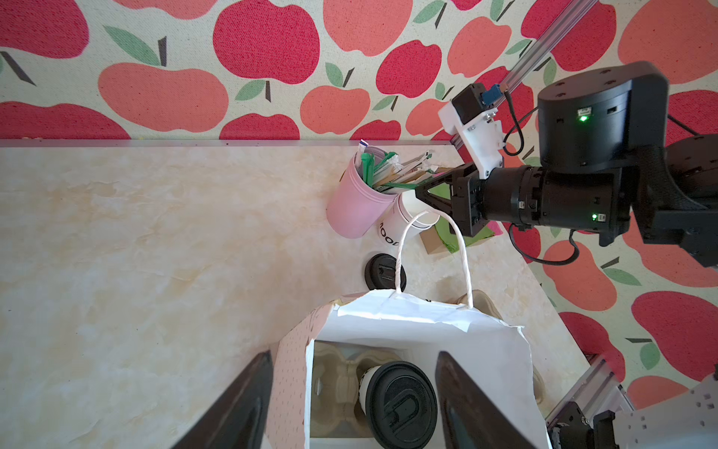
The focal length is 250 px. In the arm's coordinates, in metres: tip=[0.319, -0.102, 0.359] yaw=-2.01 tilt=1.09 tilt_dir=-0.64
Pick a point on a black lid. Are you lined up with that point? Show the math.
Black lid: at (402, 412)
Where the gripper would land if lowered straight down: (299, 380)
Error right in the picture ~ 0.141 m
Error up in the picture ~ -0.023 m
Picture right, in the arm's axes = (cos(yaw), sin(yaw)) = (cos(-2.01), sin(-2.01)) = (-0.425, -0.905)
Picture up, in the arm's axes = (-sin(yaw), cos(yaw)) = (0.905, -0.425)
Move = error right * picture right + error up * picture up = 0.141 * (-0.425, -0.905) + (-0.023) * (0.905, -0.425) = (-0.081, -0.118) m
Target = tip + move = (0.319, -0.102) + (-0.081, -0.118) = (0.238, -0.220) m
Length of the move = sqrt((-0.081)**2 + (-0.118)**2) = 0.143 m
Lined up (within 0.02 m)? 0.143 >= 0.02, so no
